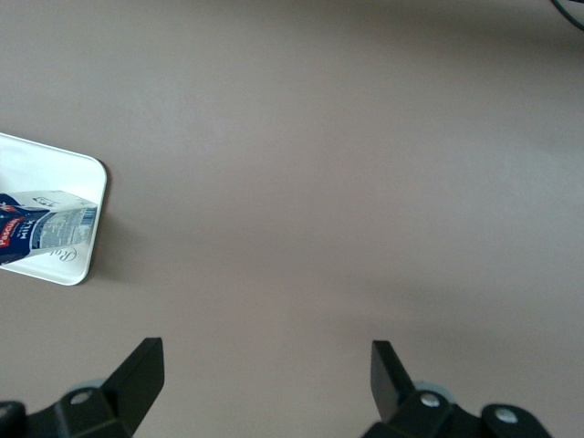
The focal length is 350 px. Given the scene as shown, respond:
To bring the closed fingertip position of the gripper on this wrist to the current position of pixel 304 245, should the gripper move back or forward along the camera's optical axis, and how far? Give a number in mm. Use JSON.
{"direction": "forward", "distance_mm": 420}

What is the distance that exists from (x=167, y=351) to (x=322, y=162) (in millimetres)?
418

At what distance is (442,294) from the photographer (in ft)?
1.924

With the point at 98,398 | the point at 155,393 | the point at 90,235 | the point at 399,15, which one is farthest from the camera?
the point at 90,235

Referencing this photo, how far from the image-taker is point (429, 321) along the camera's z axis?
1.941 feet

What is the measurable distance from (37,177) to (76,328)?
0.875 feet

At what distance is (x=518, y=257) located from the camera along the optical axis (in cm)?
57.7

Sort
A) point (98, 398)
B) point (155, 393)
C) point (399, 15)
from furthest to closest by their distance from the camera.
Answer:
point (399, 15) → point (155, 393) → point (98, 398)

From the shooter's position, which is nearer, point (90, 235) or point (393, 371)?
point (393, 371)

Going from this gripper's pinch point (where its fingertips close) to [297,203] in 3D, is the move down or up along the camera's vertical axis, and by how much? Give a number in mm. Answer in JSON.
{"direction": "up", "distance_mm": 88}

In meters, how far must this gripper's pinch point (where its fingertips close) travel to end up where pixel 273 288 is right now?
0.433

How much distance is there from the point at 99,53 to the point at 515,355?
2.783ft

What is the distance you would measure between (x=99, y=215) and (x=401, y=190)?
1.646ft

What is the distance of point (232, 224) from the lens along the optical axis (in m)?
0.583

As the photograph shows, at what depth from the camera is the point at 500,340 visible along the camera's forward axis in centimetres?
59.2

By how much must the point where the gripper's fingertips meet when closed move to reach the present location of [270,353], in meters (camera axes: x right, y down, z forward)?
(-0.030, 0.169, 0.441)

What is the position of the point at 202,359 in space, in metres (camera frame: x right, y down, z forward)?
(-0.160, 0.242, 0.610)

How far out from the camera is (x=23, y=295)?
1.988 feet

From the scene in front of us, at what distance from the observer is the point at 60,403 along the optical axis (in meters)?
0.103

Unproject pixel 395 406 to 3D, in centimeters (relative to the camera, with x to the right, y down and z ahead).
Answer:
(3.3, 6.0, 11.4)

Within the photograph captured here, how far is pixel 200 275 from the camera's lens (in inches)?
23.37

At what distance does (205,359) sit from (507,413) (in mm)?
586

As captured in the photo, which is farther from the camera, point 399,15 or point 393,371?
point 399,15

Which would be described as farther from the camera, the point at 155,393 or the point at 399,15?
the point at 399,15

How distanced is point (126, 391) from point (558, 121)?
679 millimetres

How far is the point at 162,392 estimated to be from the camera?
24.35 inches

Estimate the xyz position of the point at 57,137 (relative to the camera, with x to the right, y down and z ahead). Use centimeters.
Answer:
(-38.9, -13.7, 57.6)
